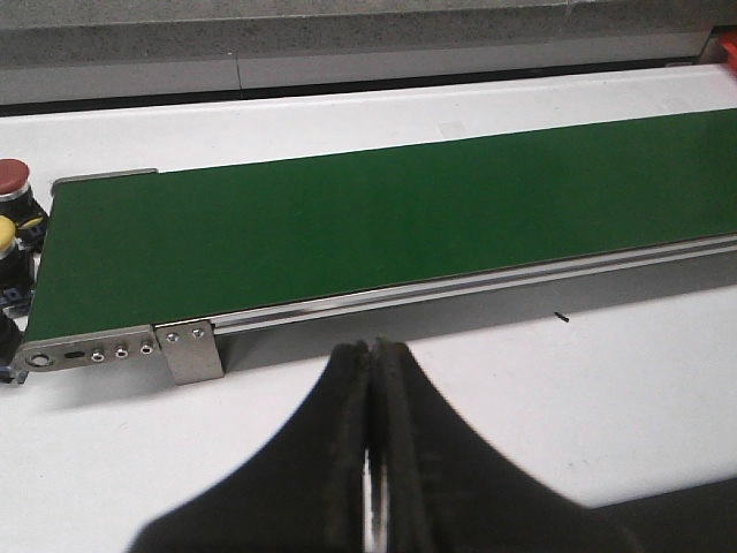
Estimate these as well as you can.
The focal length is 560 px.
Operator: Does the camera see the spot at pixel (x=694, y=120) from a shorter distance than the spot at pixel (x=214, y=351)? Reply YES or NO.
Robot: NO
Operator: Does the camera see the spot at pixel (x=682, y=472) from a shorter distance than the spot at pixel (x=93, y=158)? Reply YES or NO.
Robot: YES
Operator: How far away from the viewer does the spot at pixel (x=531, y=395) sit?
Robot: 405mm
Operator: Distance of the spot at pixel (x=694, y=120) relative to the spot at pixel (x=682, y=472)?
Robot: 322mm
